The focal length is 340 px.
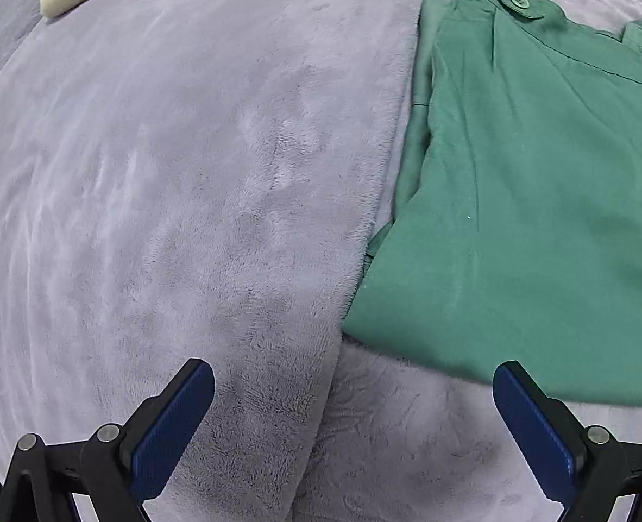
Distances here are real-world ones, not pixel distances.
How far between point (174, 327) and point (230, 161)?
0.400 feet

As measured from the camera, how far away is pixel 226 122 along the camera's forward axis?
23.5cm

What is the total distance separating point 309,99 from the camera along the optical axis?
0.785 ft

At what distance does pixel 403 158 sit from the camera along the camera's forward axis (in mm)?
223

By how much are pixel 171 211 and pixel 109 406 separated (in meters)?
0.149

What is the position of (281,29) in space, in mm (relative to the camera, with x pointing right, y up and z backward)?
(-40, 208, -248)

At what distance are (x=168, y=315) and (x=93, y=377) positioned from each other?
0.086 m

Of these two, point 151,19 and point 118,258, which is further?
point 151,19

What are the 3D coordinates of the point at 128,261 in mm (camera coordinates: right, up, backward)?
(-140, 0, -215)

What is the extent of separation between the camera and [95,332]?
0.206 m

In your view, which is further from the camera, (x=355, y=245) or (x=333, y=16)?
(x=333, y=16)

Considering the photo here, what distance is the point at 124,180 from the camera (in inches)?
9.05

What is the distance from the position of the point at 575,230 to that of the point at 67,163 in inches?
16.82

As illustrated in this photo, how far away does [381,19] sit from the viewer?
25.6 centimetres

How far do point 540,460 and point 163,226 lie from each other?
244 mm

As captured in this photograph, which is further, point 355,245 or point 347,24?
point 347,24

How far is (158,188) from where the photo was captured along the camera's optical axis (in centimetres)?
22.5

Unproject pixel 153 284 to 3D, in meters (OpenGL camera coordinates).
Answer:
(-0.116, -0.016, -0.211)

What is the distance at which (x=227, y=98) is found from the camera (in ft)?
0.782

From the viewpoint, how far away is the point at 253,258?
0.704 feet

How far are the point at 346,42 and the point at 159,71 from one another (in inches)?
6.80
